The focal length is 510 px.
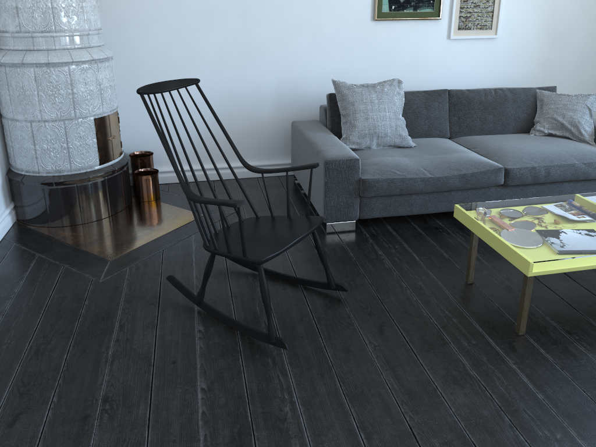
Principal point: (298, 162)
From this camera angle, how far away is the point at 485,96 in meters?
3.94

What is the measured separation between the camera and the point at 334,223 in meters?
3.14

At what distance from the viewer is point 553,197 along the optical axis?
11.6 metres

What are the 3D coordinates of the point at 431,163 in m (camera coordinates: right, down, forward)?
(0.86, 0.01, 3.29)

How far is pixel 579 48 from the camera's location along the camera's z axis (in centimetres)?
442

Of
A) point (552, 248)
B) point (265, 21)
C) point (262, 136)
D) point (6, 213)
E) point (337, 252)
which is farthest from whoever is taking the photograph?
point (552, 248)

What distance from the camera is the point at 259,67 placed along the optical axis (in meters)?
3.90

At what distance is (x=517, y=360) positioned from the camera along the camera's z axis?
2050mm

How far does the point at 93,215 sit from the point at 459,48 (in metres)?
3.06

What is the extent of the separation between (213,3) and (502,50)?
2.40 m

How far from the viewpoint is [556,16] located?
169 inches

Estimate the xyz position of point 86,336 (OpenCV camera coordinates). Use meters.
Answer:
(-0.90, 0.75, 2.19)

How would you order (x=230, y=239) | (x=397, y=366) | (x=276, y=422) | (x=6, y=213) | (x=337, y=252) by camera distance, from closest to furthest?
(x=276, y=422) < (x=397, y=366) < (x=230, y=239) < (x=337, y=252) < (x=6, y=213)

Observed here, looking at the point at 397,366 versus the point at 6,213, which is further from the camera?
the point at 6,213

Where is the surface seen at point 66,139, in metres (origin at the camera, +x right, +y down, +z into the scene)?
(-1.41, -0.14, 3.12)

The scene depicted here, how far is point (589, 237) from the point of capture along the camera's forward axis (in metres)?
10.0

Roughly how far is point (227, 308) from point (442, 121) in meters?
2.29

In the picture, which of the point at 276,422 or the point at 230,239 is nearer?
the point at 276,422

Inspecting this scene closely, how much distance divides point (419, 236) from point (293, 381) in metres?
1.46

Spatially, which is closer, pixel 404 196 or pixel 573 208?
pixel 404 196

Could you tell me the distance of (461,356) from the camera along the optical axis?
81.7 inches

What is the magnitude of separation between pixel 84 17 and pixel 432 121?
8.15 ft

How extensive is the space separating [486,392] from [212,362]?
1.05 meters
